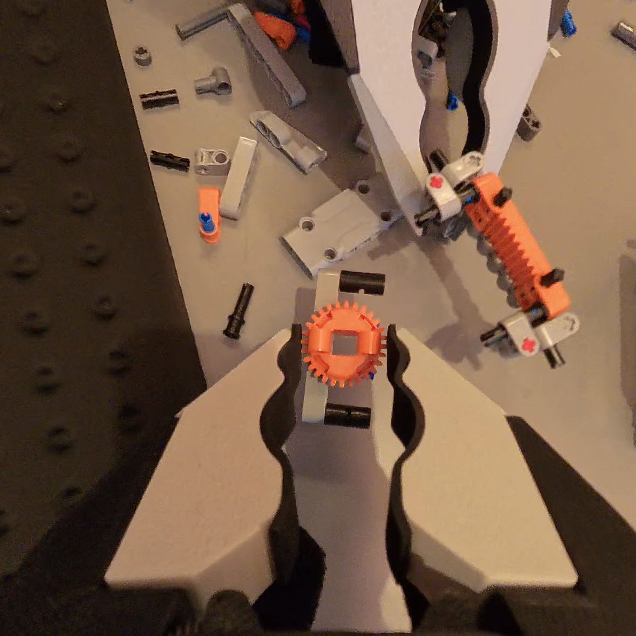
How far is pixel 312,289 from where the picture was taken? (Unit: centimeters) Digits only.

19.6

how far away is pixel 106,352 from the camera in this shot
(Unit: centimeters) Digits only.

16.2

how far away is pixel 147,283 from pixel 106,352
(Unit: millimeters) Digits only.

31

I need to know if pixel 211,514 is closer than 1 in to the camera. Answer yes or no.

No.

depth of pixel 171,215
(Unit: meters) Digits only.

0.200

